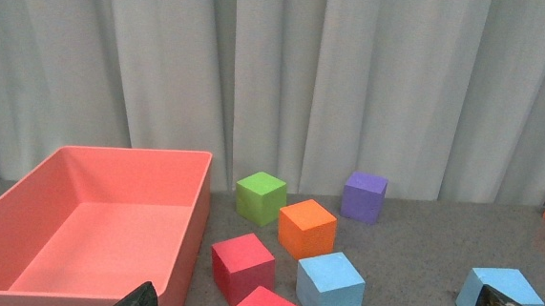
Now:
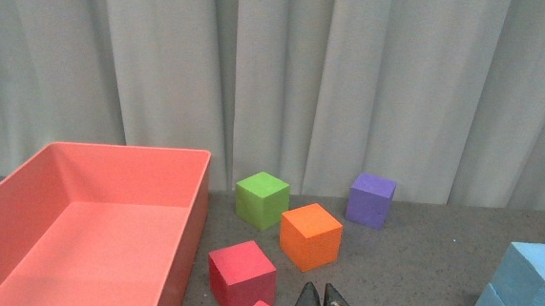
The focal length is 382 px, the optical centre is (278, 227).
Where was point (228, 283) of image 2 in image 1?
[230, 271]
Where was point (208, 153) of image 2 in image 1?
[209, 154]
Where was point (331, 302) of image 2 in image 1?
on the gripper
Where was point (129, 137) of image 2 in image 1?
[134, 141]
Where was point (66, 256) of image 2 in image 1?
[77, 252]
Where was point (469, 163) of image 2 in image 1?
[457, 161]
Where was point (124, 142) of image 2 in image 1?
[130, 145]
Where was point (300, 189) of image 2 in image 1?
[296, 188]
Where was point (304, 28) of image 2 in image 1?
[298, 36]
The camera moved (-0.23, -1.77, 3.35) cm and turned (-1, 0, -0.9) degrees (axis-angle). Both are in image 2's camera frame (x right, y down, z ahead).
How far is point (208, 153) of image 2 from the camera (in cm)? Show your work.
Same point in image 1: (209, 154)
Lens distortion: small
Without the rotation = (209, 154) rotated by (1, 0, 0.9) degrees = (210, 146)
Disparity in y = 146 - 153 = -7 px, too small to triangulate
Depth by eye ~ 57.0 cm
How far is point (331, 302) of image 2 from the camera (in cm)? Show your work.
Same point in image 1: it moves with the camera, so can't triangulate
Depth by eye ~ 8.9 cm
